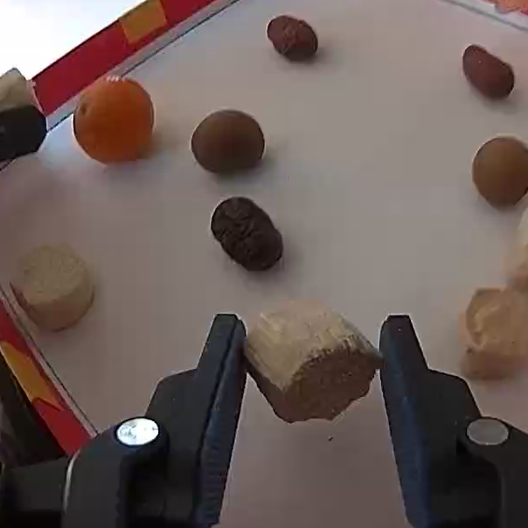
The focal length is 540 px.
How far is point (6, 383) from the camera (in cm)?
16.5
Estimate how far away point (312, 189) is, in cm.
19.5
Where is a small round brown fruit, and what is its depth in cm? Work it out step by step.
Position in the image: (228, 142)
Endpoints: (191, 150), (263, 132)
Size in pixels = √((263 − 191)² + (150 − 132)²) = 74 px
True size ≈ 2.7 cm
Distance = focal length × true size / size in pixels = 540 × 2.7 / 74 = 19.7 cm
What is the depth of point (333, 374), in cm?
11.0
